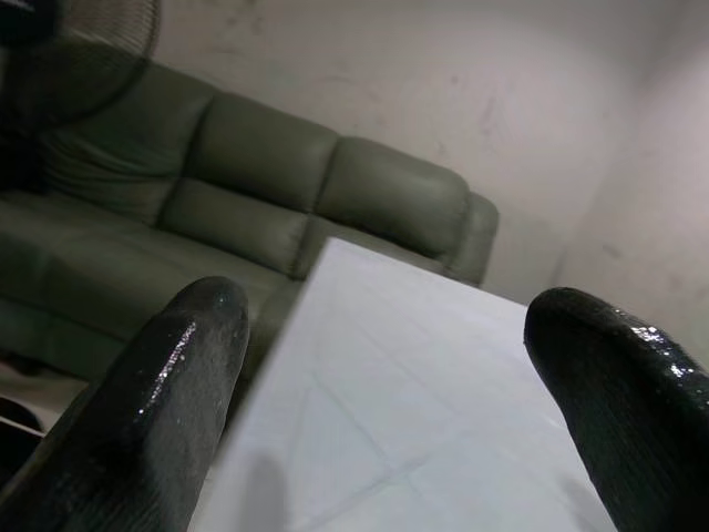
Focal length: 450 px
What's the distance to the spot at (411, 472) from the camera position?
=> about 28.7 cm
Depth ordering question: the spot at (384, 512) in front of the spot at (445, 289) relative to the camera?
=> yes
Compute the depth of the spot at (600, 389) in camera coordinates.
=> about 7.5 cm
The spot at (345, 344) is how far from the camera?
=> about 44.4 cm
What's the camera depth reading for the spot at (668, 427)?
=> about 6.2 cm
